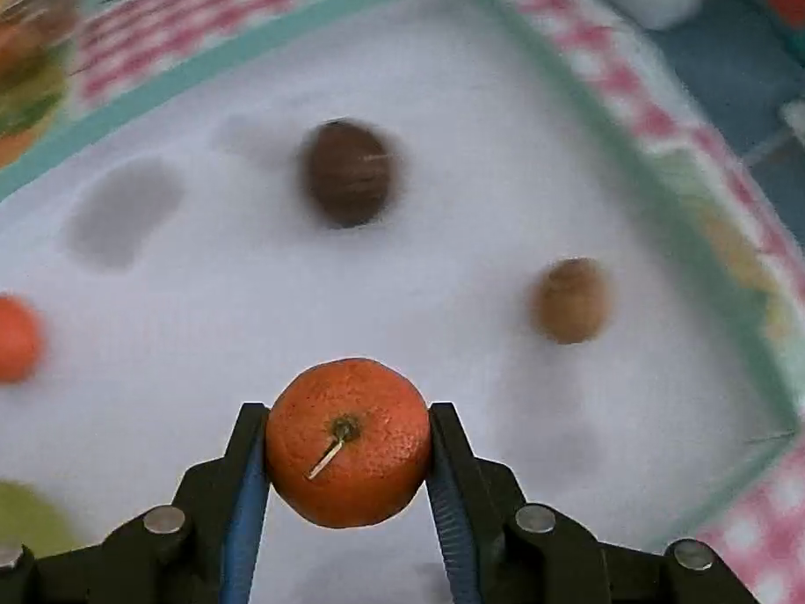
**Rotate the picture so its right edge becomes the top. Is the small brown fruit at x=571, y=305 now above or below the dark fruit at x=346, y=158?**
above

**In a frame centered on the dark fruit at x=346, y=158 with image x pointing right, is the x coordinate of the small brown fruit at x=571, y=305 positive or negative?**
positive

**To slide the green fruit at x=4, y=512 away from the centre of the photo, which side of it should I push, left or right?**
right

